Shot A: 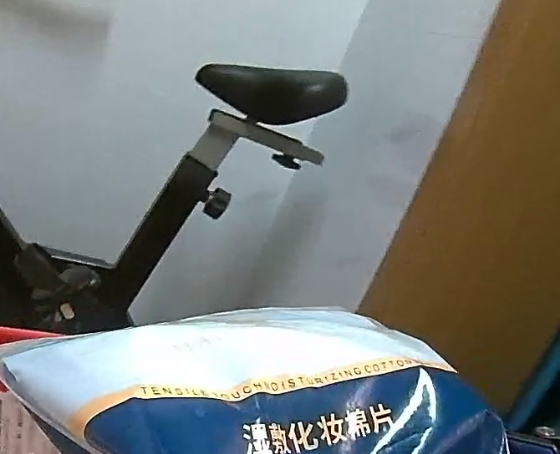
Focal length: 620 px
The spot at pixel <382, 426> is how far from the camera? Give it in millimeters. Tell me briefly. Approximately 161 millimeters.
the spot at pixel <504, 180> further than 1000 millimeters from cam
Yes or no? No
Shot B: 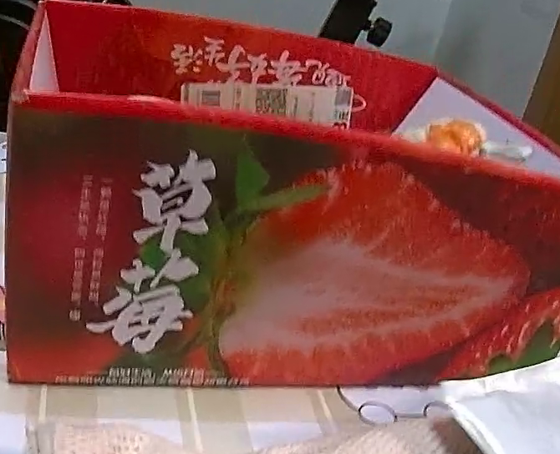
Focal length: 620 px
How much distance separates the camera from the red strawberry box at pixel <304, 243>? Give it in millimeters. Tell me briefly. 251 millimeters.
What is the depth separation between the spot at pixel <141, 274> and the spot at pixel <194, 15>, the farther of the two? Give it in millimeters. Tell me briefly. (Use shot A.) I'd say 162 millimeters.
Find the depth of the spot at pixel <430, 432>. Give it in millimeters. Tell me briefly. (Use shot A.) The spot at pixel <430, 432> sits about 167 millimeters away.
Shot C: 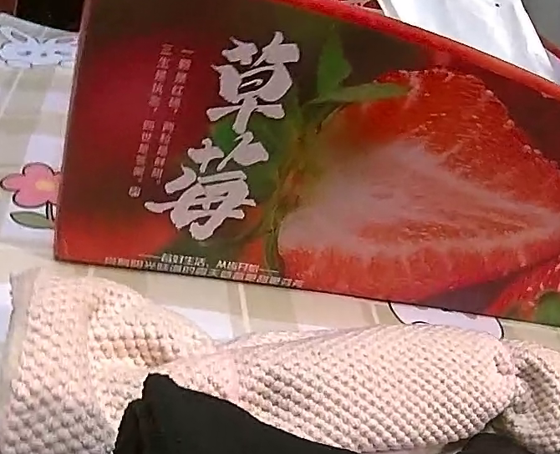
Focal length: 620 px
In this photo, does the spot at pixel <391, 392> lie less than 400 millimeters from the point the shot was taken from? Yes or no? Yes
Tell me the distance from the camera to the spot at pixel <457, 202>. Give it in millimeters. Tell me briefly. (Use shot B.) Around 263 millimeters.
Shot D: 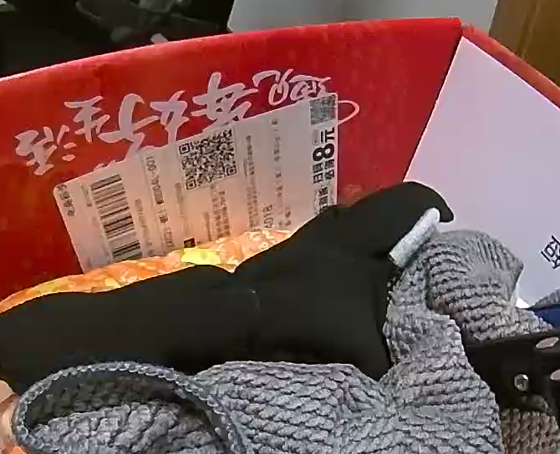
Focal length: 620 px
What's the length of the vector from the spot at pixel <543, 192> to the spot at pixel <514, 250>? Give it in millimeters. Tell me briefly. 28 millimeters or so.
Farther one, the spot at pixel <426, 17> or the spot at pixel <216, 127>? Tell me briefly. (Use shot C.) The spot at pixel <426, 17> is the farther one.
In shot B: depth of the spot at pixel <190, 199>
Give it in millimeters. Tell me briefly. 228 millimeters or so.
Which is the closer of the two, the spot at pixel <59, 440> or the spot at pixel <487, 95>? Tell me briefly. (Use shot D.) The spot at pixel <59, 440> is closer to the camera.
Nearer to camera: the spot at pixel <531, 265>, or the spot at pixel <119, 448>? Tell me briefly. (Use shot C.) The spot at pixel <119, 448> is nearer the lens.
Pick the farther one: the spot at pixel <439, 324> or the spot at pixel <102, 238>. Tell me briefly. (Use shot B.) The spot at pixel <439, 324> is further.
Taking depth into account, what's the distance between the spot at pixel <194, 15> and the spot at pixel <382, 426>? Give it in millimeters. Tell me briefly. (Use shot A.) Around 1193 millimeters.
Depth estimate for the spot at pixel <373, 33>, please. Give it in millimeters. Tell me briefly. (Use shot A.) I'd say 1219 millimeters.
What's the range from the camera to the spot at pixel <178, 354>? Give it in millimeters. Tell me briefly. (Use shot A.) Close to 163 millimeters.
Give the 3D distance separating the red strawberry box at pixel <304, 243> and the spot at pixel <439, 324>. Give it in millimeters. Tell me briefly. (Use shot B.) Roughly 93 millimeters.
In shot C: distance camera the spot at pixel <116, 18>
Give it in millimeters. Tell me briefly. About 195 millimeters from the camera.
